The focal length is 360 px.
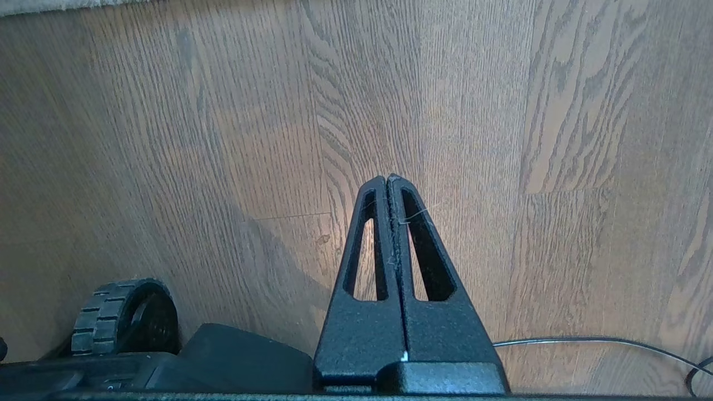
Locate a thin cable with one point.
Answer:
(585,340)

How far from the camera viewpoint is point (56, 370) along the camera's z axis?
1.183 ft

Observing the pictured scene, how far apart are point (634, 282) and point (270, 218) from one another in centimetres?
54.1

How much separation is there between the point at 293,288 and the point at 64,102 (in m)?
0.370

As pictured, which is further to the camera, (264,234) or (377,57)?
(264,234)

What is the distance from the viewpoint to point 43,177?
463 mm

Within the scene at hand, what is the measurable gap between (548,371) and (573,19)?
0.531m

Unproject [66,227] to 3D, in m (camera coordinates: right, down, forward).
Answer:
(-0.403, 0.030, 0.494)

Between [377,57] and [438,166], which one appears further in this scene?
[438,166]

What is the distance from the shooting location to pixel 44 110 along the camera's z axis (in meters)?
0.427

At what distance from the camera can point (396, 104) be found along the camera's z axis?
0.423 m

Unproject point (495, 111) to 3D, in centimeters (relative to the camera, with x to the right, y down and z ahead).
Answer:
(16.5, -11.2, 42.5)

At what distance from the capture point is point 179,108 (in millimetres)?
427

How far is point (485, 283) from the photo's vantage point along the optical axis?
522 mm

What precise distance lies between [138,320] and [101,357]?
0.073 metres

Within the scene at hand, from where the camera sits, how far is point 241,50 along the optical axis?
0.400 meters

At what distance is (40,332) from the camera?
57.1 centimetres

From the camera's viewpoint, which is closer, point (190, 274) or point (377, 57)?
point (377, 57)
